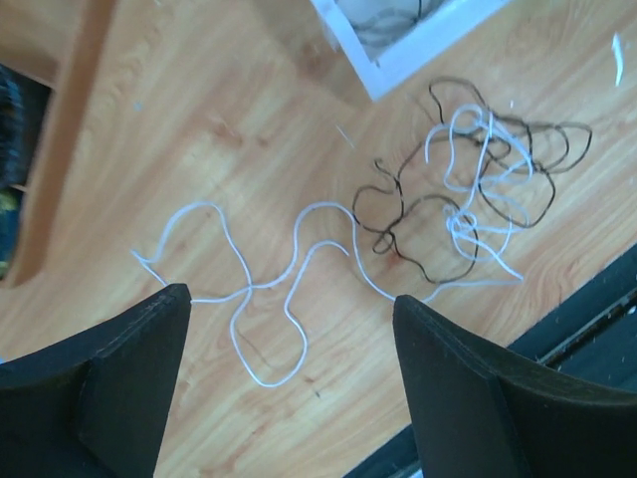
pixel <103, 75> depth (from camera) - 349 millimetres.
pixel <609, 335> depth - 347 millimetres.
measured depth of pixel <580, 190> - 330 millimetres.
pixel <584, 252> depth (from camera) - 338 millimetres.
